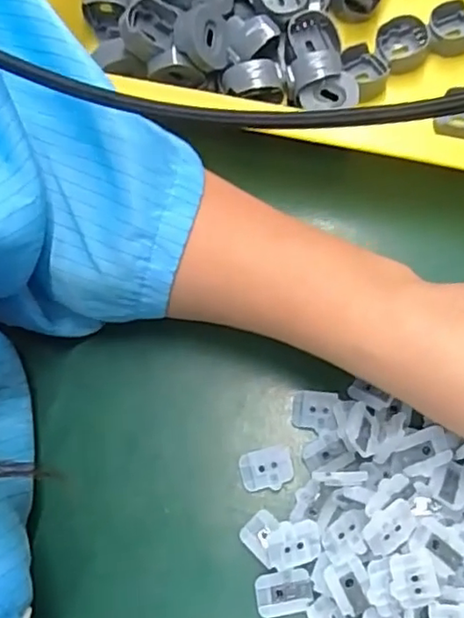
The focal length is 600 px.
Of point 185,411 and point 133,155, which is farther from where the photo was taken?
point 185,411

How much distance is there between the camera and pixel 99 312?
0.831ft

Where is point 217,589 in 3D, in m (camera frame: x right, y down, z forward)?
(-0.005, 0.109, 0.231)

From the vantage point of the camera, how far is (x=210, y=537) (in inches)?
9.37

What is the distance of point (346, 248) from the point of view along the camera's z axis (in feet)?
0.755

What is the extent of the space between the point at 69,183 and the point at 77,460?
0.111 meters

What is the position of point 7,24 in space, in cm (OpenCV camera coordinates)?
(-8.4, -10.7, 24.4)

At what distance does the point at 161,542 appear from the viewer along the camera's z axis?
0.786 ft

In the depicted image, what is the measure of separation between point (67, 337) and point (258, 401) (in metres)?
0.087

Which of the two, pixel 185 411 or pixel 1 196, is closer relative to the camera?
pixel 1 196

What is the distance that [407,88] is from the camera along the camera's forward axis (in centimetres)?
31.9

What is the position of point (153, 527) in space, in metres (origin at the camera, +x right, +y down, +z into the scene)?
(-0.031, 0.088, 0.242)

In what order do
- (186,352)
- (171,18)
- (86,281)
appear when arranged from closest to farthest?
1. (86,281)
2. (186,352)
3. (171,18)

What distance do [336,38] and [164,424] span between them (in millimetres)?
207

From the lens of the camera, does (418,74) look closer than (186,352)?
No

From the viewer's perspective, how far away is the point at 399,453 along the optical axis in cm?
23.0

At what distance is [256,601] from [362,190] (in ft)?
0.656

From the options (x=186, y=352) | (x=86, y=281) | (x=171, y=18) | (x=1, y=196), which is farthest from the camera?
(x=171, y=18)

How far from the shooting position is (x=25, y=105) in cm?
24.3

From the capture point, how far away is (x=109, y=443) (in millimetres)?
256

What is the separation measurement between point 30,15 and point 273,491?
208 millimetres

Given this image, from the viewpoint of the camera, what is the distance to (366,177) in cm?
30.2
